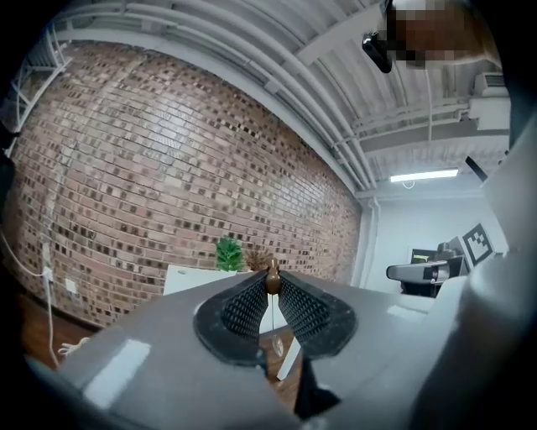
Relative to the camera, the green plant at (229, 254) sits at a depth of 73 centimetres.
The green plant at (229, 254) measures 16 centimetres across.
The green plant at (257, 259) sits 83 centimetres from the camera.
